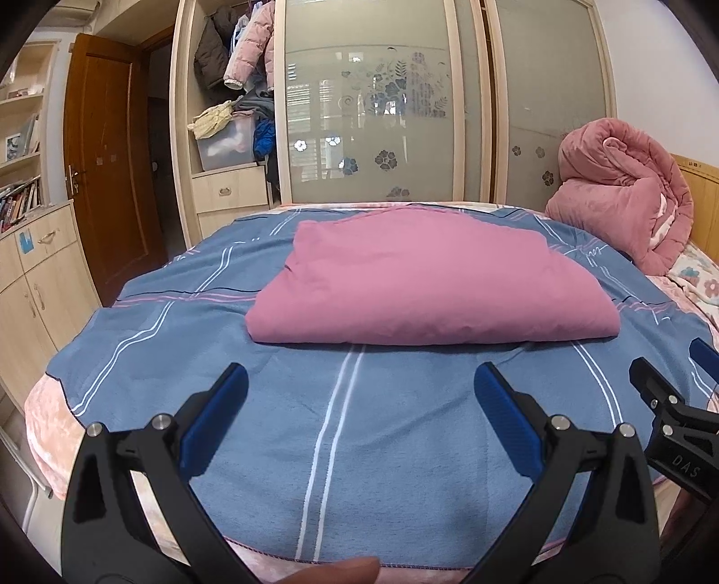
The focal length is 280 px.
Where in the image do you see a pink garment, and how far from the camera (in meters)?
(427, 282), 0.304 meters

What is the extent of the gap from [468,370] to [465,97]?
1220mm

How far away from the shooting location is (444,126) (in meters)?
1.017

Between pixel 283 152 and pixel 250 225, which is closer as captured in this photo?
pixel 250 225

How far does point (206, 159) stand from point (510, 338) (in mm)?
1488

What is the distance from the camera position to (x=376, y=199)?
1186 mm

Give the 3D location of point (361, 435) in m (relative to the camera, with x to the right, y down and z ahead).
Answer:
(0.001, 0.124, 0.206)

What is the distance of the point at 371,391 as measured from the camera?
0.827 ft

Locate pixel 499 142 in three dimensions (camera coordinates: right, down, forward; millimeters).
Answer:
(644, -661, 1029)

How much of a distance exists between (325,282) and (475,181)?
1.118m

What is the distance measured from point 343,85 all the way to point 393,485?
126.9 cm

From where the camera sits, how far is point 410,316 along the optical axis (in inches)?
11.38

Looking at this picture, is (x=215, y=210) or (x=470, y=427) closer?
(x=470, y=427)

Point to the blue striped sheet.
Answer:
[382, 426]

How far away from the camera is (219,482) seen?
155 millimetres

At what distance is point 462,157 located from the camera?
1068 mm

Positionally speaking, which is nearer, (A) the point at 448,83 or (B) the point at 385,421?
(B) the point at 385,421

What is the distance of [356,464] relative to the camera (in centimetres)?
18.1

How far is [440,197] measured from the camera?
116.8 cm

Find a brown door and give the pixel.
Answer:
[107,162]
